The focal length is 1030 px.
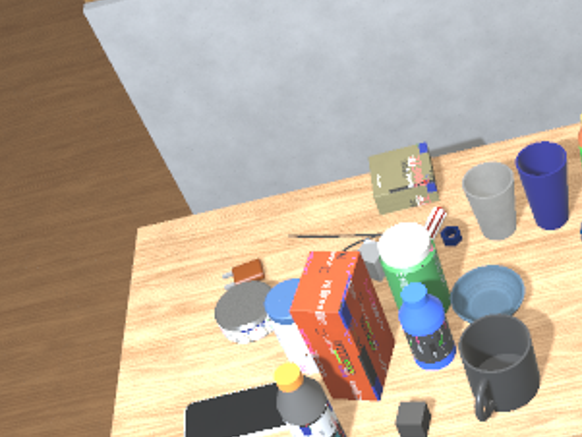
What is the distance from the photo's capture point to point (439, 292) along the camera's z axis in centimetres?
127.1

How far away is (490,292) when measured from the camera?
51.17 inches

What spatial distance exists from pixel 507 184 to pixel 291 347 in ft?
1.170

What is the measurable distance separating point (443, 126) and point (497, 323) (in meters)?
0.674

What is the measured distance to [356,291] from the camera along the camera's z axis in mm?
1172

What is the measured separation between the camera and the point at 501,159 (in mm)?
1468

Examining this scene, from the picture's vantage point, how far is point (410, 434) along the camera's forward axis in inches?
46.62

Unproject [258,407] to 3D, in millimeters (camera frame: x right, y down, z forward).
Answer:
(-39, 233, 1286)

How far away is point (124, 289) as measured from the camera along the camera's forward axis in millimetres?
2903

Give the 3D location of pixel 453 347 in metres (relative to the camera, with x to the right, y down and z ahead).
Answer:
(0.198, 0.157, 1.245)

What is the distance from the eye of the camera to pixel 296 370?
112.3 cm

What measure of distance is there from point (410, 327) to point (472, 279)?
0.495 ft

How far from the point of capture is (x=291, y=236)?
148.9 centimetres

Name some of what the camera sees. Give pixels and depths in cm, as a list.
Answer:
- bowl [486, 292]: 130.2 cm
- phone [232, 418]: 128.6 cm
- box [343, 325]: 114.5 cm
